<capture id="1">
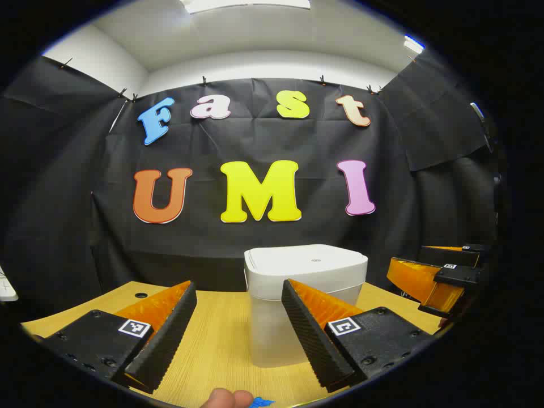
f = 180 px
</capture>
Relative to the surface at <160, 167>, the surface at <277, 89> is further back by 16 cm.
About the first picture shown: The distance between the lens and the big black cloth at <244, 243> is 68 cm.
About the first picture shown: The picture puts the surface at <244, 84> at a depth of 85 cm.
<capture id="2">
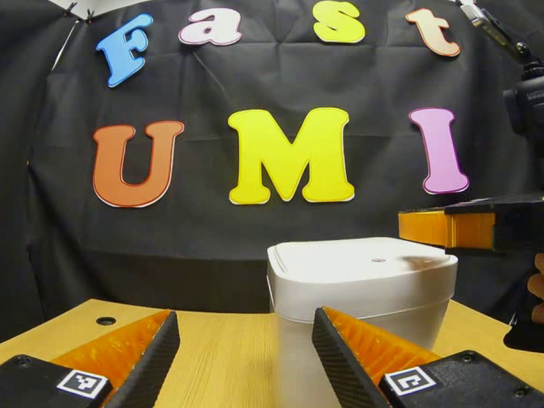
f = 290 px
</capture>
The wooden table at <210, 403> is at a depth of 32 cm.
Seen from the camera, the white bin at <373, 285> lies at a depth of 21 cm.
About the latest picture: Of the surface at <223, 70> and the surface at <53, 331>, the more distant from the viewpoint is the surface at <223, 70>.
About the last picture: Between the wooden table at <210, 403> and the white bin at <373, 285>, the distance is 33 cm.
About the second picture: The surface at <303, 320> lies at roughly 22 cm from the camera.
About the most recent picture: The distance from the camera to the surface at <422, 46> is 73 cm.
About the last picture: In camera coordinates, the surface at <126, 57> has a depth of 76 cm.
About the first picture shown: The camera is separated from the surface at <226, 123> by 78 cm.
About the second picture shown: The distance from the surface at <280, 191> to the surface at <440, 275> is 53 cm.
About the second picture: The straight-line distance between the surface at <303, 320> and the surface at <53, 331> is 59 cm.
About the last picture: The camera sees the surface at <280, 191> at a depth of 72 cm.
